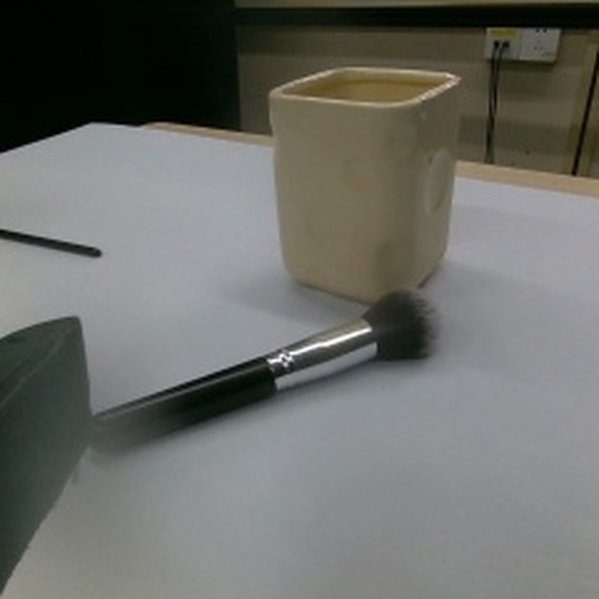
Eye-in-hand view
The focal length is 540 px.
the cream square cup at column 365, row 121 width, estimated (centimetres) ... 10
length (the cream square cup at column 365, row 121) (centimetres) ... 14
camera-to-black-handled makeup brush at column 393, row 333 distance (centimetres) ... 25
